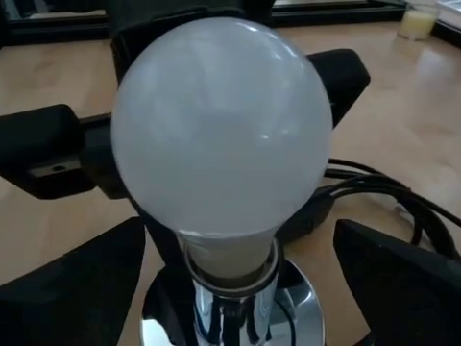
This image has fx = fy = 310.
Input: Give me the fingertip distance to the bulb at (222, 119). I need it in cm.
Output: Roughly 5.3 centimetres
